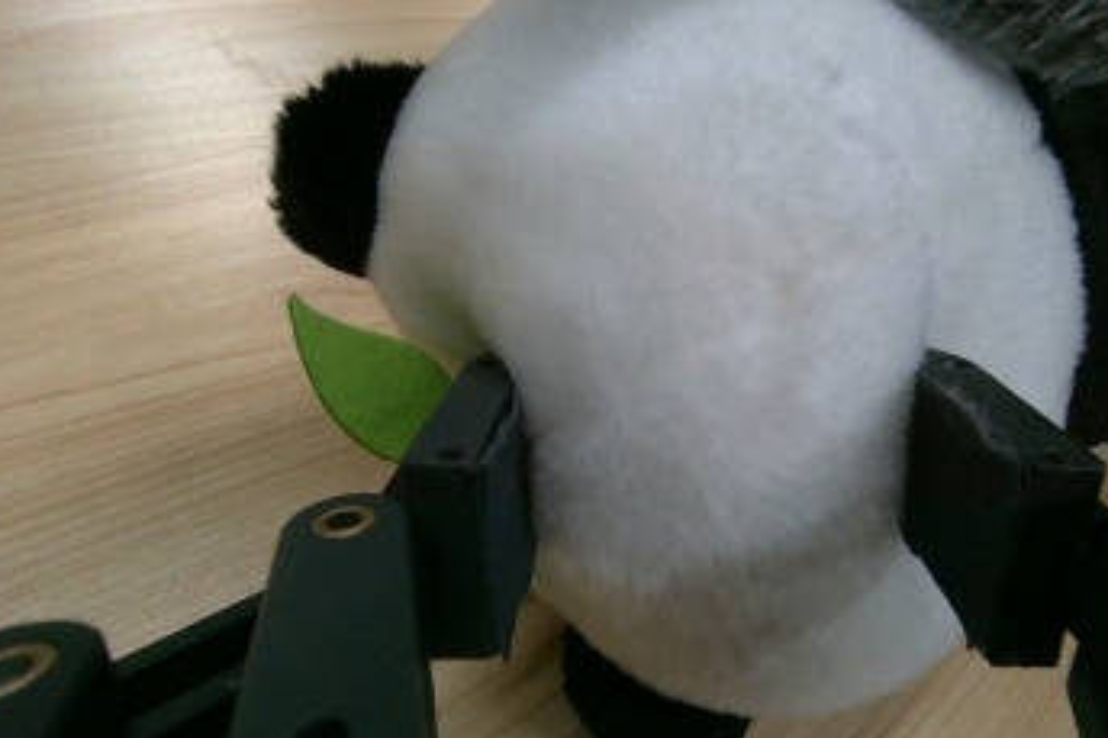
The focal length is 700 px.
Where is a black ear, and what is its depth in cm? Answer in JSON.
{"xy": [333, 124], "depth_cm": 9.8}
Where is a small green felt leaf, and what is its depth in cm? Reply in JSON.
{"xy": [381, 385], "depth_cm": 10.2}
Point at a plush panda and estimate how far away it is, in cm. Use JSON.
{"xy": [694, 201], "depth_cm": 7.7}
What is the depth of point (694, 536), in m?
0.08
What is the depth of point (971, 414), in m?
0.07
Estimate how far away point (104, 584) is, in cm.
12.6
